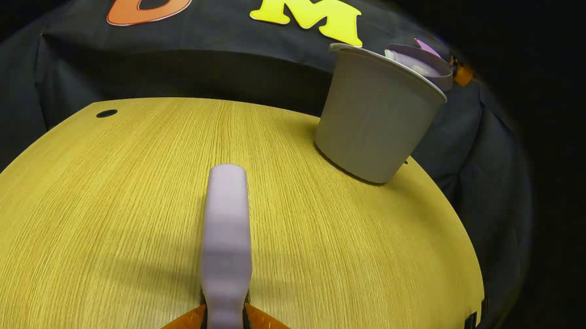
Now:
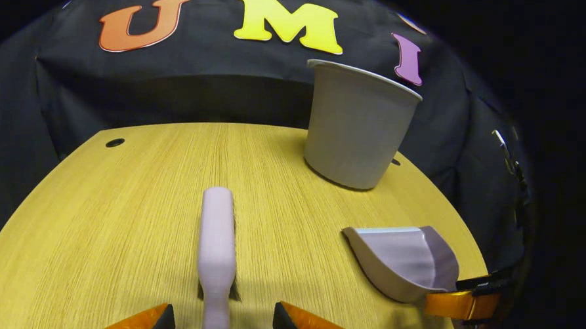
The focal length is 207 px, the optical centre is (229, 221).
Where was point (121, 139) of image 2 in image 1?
[114, 110]
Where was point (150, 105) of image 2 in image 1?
[153, 76]
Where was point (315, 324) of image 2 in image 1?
on the gripper
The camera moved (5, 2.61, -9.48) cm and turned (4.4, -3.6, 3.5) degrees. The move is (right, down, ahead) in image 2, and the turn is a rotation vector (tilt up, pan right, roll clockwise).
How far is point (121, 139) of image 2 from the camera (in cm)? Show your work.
In image 1: (114, 110)
Lens distortion: too large to triangulate
Depth by eye ≈ 48.2 cm
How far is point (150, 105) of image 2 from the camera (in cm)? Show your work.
In image 1: (153, 76)
Lens distortion: too large to triangulate
Depth by eye ≈ 53.7 cm
